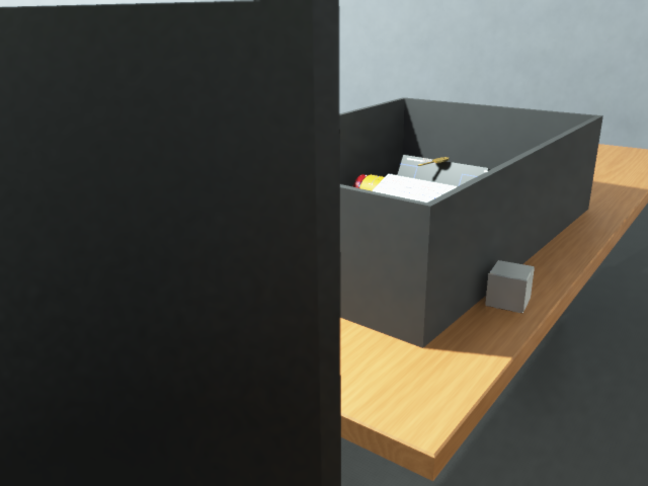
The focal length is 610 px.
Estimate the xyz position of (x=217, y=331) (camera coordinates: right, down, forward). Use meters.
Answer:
(-0.065, 0.054, 0.367)

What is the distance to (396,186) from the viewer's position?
995 mm

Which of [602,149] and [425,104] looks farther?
[602,149]

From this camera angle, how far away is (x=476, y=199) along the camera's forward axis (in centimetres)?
71.7

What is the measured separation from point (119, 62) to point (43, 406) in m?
0.376

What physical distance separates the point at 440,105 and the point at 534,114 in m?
0.190

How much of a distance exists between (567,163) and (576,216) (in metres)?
0.148

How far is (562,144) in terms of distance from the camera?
0.922 metres

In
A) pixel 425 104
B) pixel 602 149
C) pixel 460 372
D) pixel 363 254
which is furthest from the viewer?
pixel 602 149

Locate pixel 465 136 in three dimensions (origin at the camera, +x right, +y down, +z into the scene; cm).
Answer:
(28.2, -21.3, 122.3)

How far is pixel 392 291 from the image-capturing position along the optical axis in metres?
0.695

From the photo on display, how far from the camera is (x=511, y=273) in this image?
76.4 cm

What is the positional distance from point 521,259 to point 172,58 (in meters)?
0.698

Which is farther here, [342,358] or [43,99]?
[342,358]

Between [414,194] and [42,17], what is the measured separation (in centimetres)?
67.6

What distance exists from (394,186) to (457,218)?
31.8cm

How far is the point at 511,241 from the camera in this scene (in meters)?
0.844

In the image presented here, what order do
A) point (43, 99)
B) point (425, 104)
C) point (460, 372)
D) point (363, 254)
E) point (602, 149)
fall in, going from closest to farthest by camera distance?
point (43, 99) → point (460, 372) → point (363, 254) → point (425, 104) → point (602, 149)

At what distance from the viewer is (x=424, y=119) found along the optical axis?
1268 mm

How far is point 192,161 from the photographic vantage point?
33.1 cm

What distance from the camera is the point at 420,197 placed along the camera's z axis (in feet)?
3.134

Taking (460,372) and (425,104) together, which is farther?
(425,104)

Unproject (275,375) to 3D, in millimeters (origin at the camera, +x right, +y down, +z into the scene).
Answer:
(-27, 76, 346)
